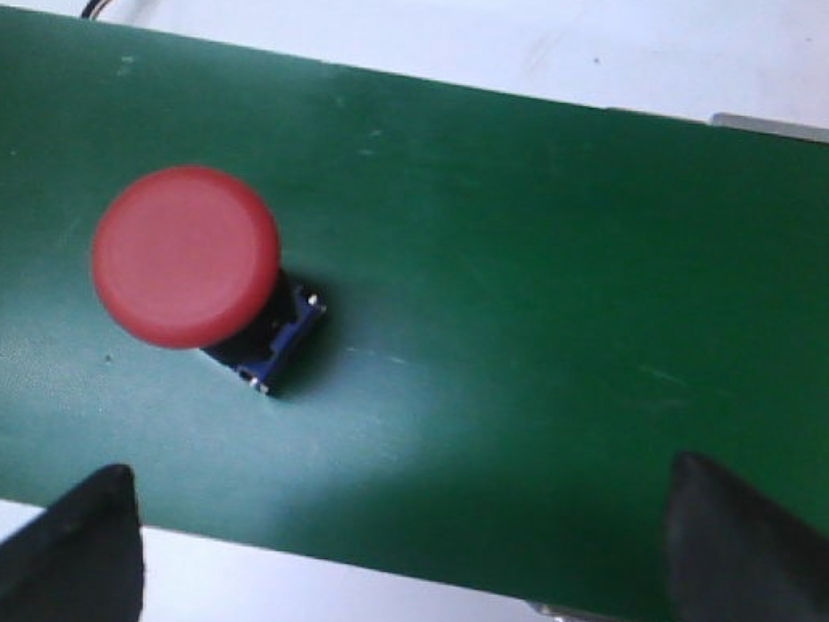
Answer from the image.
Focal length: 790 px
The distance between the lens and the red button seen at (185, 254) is 14.6 centimeters.
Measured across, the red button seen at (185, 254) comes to 3.4 centimeters.
